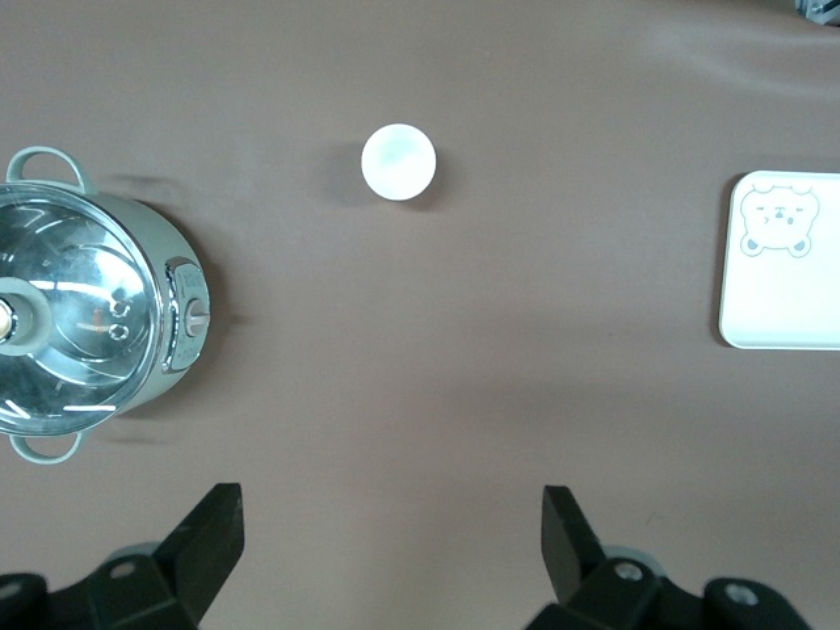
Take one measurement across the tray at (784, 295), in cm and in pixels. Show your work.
Physical size ≈ 22.3 cm
Edges: (778, 172), (778, 349)
Apparent size = 349 - 172 = 177 px
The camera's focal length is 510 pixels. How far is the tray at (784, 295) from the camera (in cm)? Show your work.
Depth = focal length · physical size / apparent size = 510 · 22.3 / 177 = 64.3 cm
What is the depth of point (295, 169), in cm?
60.2
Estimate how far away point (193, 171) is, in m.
0.596
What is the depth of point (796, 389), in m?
0.663
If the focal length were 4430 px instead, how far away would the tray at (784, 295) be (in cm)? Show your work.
Depth = focal length · physical size / apparent size = 4430 · 22.3 / 177 = 558.1 cm
